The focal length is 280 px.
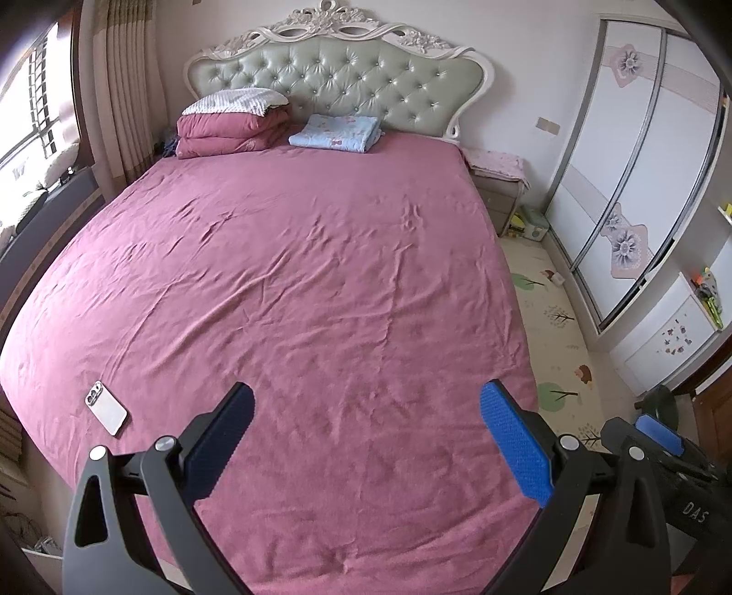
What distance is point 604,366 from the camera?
1.214m

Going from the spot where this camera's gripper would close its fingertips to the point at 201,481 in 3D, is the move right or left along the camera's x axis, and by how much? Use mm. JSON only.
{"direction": "left", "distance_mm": 52}

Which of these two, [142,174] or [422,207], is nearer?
[422,207]

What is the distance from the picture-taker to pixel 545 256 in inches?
70.96

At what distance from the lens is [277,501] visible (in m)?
0.375

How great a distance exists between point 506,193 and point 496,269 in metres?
1.132

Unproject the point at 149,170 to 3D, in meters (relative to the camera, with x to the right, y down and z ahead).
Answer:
(-1.364, -0.847, 1.208)

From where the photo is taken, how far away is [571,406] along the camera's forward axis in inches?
41.59

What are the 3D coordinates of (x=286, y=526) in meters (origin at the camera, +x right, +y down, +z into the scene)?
(-0.135, 0.365, 0.346)

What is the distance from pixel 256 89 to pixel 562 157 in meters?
2.211

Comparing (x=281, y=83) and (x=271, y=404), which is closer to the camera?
(x=271, y=404)

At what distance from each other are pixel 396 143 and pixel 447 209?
0.762 metres

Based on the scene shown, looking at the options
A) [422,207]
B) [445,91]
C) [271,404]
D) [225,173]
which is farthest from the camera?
[445,91]

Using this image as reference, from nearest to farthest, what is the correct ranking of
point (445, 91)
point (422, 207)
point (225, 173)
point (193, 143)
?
point (422, 207), point (225, 173), point (193, 143), point (445, 91)

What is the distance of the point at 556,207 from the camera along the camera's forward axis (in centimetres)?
173.9

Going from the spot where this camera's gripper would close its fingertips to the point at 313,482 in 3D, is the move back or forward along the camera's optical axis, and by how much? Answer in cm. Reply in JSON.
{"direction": "forward", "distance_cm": 27.6}

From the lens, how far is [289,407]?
492mm

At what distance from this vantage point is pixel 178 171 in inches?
46.71

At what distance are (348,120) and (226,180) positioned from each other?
88.6 centimetres

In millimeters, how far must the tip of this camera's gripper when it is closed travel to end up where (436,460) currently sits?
418

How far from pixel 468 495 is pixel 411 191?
105.1 cm

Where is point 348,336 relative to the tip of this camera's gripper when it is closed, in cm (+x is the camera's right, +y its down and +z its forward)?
(-4.0, 3.1, 47.9)

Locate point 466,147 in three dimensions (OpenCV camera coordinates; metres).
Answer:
(0.714, -1.140, 1.699)

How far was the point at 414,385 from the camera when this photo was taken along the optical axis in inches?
21.50

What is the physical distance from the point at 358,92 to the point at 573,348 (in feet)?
6.646

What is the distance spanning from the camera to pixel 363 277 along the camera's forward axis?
723mm

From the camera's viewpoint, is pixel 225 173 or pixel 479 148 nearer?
pixel 225 173
